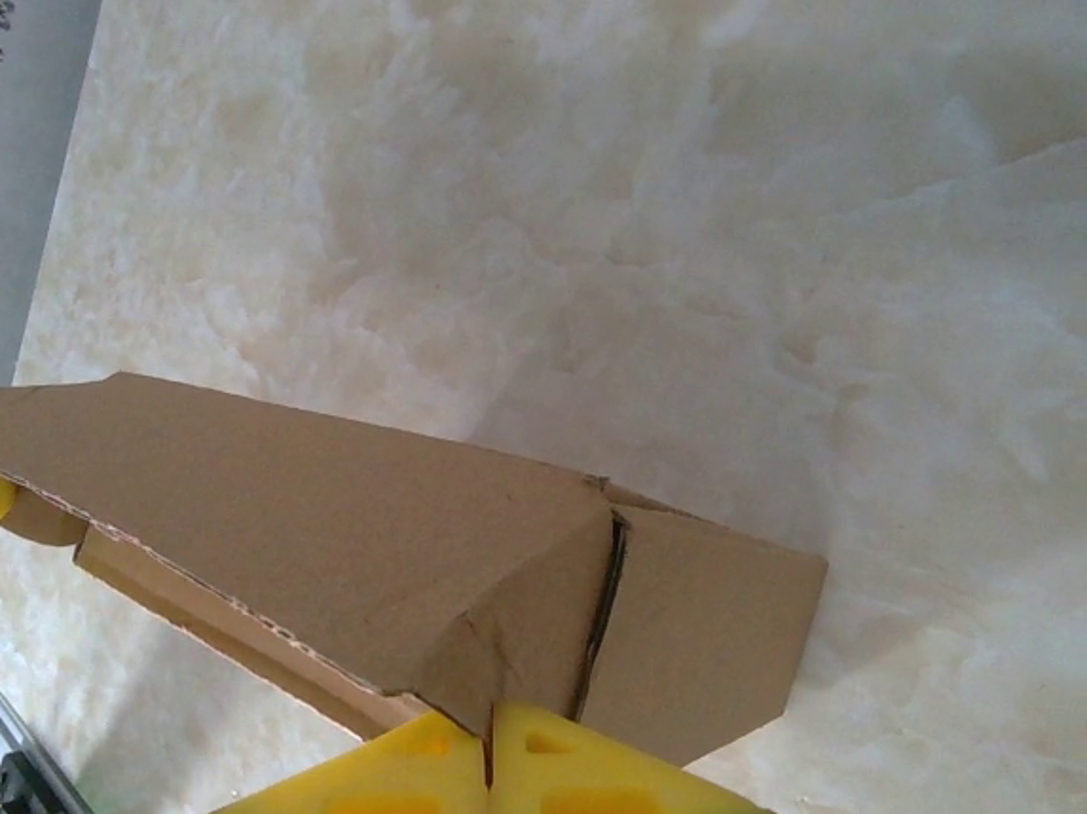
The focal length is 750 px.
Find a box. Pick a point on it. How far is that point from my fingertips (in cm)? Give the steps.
Where the fingertips would meet: at (485, 745), depth ≈ 9.3 cm
Box: at (393, 573), depth ≈ 9.4 cm
Ahead = object depth − fingertip depth = 9.4 − 9.3 = 0.1 cm
Right of the fingertips ≈ -1.2 cm
Down from the fingertips ≈ -2.1 cm
Distance = √(ahead² + right² + down²) = √(0.1² + (-1.2)² + (-2.1)²) = 2.4 cm
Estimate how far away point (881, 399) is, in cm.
22.5
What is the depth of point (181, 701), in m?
0.42
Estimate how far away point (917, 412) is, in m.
0.22
